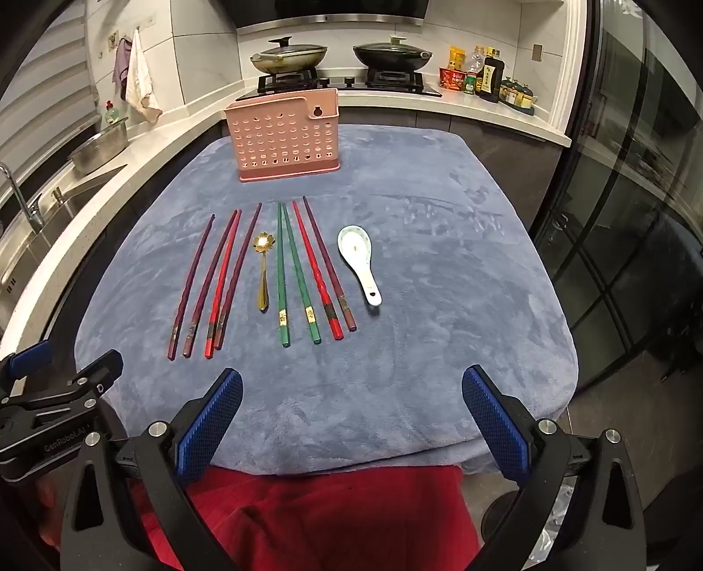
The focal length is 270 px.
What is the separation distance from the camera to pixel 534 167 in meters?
0.826

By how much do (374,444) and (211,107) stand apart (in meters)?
1.146

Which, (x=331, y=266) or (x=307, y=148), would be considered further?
(x=307, y=148)

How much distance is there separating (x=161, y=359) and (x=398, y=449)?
10.14 inches

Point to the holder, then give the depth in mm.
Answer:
(286,136), 380 mm

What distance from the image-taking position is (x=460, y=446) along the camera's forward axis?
205 mm

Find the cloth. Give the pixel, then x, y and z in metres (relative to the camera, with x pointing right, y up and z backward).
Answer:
(439, 263), at (0.103, 0.038, -0.313)

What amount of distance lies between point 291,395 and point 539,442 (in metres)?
0.201

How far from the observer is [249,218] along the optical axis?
1.220ft

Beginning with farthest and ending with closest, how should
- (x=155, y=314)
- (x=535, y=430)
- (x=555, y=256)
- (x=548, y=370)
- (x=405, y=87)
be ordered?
(x=555, y=256) → (x=405, y=87) → (x=155, y=314) → (x=548, y=370) → (x=535, y=430)

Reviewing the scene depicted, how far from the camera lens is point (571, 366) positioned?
226mm

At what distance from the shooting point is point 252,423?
8.12 inches

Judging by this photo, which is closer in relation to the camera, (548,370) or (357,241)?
(548,370)

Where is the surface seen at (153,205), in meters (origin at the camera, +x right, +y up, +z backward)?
(-0.412, 0.185, -0.425)

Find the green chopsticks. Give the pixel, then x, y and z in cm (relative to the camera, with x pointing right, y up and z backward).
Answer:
(298, 272), at (-6.2, 2.6, -30.3)

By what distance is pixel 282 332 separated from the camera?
25.4cm

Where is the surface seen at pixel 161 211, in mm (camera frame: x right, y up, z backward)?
(-366, 159, -407)

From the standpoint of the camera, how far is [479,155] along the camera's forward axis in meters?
0.835

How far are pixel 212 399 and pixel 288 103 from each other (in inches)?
16.49

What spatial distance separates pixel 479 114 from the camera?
0.698m
